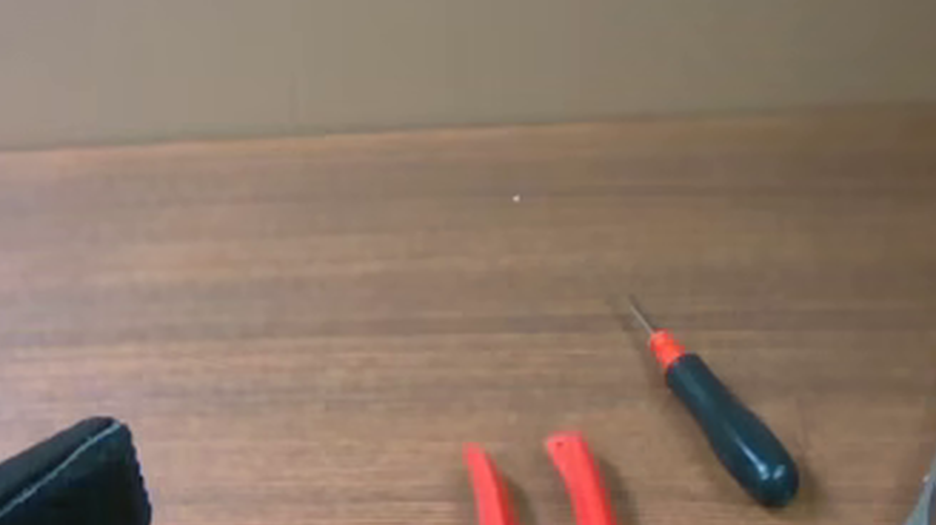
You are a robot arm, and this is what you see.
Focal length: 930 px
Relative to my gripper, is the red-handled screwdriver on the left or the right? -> right
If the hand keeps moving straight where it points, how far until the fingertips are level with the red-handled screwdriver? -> 0.182 m
